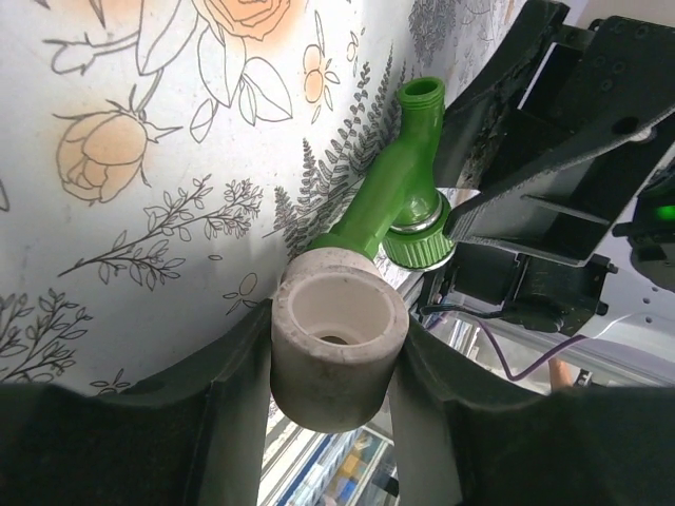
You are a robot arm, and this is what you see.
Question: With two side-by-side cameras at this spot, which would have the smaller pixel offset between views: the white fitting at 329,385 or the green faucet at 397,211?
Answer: The green faucet.

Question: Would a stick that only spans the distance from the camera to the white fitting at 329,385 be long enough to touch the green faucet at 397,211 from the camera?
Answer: No.

